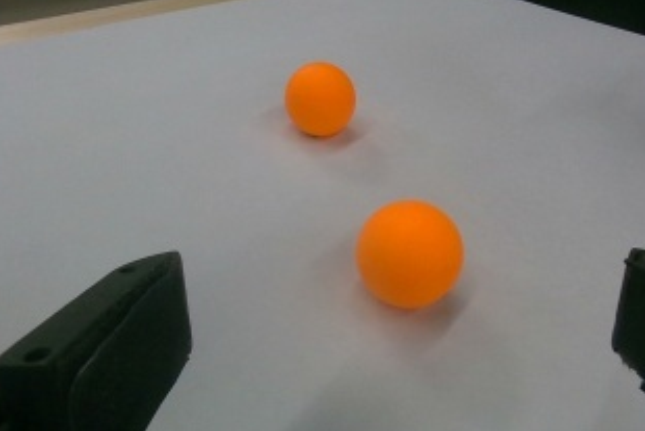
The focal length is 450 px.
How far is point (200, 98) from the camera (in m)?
0.284
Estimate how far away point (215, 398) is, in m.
0.146
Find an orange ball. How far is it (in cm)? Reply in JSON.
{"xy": [408, 246], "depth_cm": 15.3}
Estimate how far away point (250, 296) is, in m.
0.177
